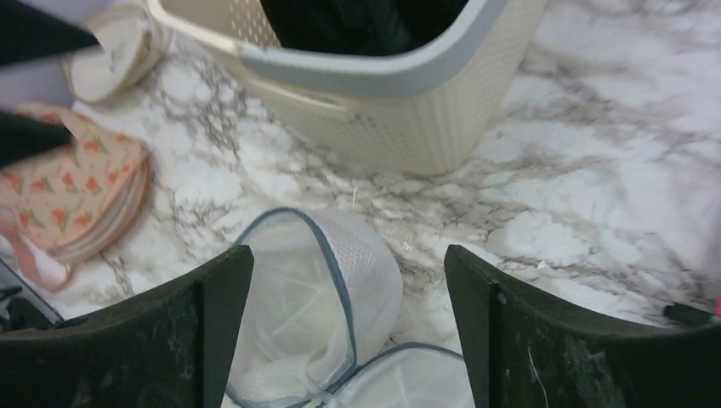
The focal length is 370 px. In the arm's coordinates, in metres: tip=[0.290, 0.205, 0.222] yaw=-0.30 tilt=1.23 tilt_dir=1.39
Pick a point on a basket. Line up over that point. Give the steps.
Basket: at (396, 110)
Spot straight below the gripper: (427, 297)
Error right in the image ≈ 0.010 m (measured in the arm's xy plane; from this camera angle, the point appears left of the landing spot)
Error up in the image ≈ 0.108 m
Image right, in the arm's axes = (cos(yaw), sin(yaw)) = (cos(-0.30), sin(-0.30)) = (0.955, -0.296)
Image up, in the arm's axes = (-sin(yaw), cos(yaw)) = (0.296, 0.955)
Move = error right * image right + error up * image up = 0.010 * (0.955, -0.296) + 0.108 * (0.296, 0.955) = (0.042, 0.100) m
New position = tip + move = (0.290, 0.205) + (0.042, 0.100) = (0.332, 0.305) m
Length of the move = sqrt(0.042^2 + 0.100^2) = 0.108 m
Lined up before the move (within 0.02 m)? 0.108 >= 0.02, so no
